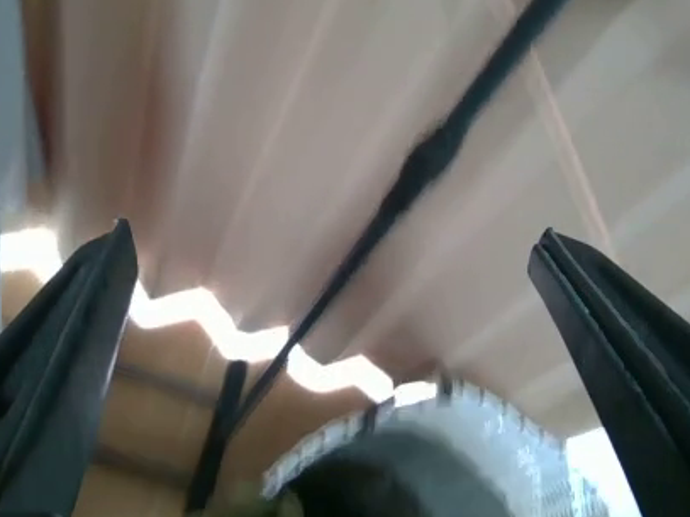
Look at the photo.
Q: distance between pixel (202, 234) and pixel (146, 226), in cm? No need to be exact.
Just about 11 cm.
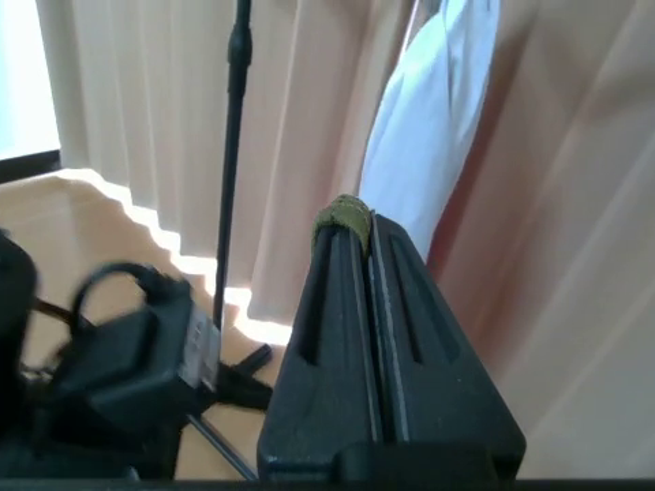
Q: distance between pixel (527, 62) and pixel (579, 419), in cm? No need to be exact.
Just about 60 cm.
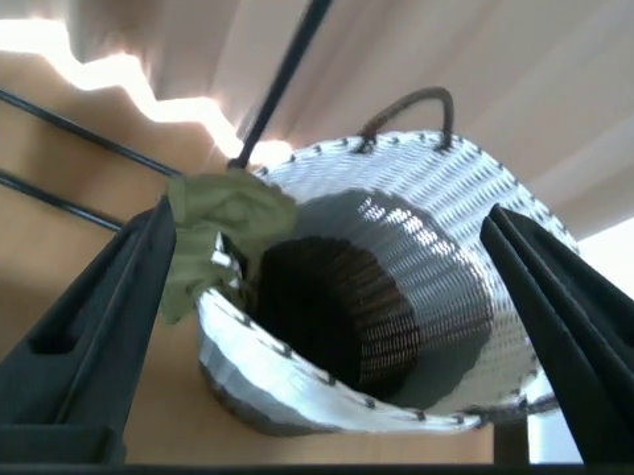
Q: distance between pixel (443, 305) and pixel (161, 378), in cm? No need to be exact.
Just about 48 cm.
